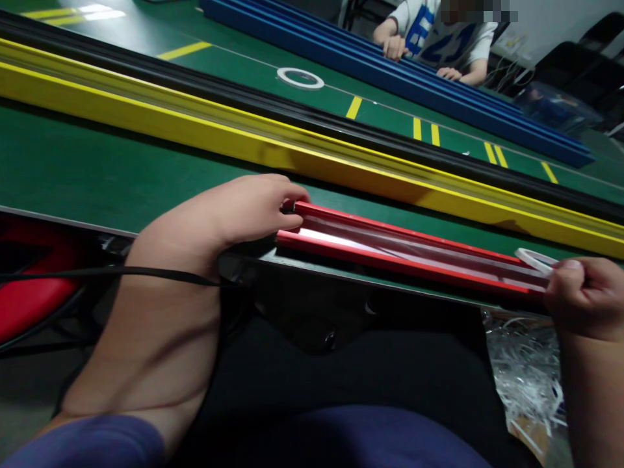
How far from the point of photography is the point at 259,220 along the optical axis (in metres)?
0.199

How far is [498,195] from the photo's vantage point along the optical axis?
291 mm

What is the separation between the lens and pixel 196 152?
0.318m

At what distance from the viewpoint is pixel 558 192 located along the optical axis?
36.3 cm

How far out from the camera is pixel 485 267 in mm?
271

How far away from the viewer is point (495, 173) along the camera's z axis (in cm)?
35.0

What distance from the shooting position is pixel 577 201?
0.347 m

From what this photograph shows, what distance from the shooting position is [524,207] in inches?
11.37

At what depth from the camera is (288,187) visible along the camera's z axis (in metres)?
0.220
